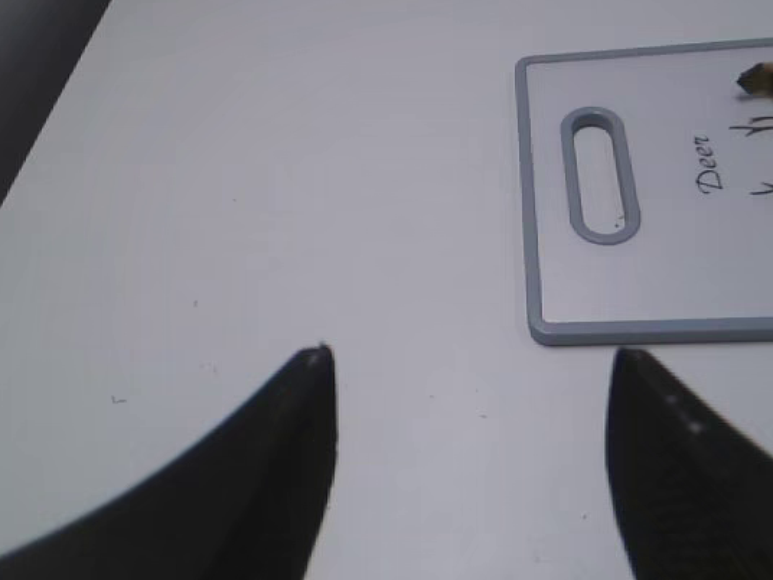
Query: how wide the grey slot handle is? Use cm.
Result: Somewhere near 4.0 centimetres.
Query: depth of the grey slot handle
Use cm.
Result: Close to 46.5 centimetres.
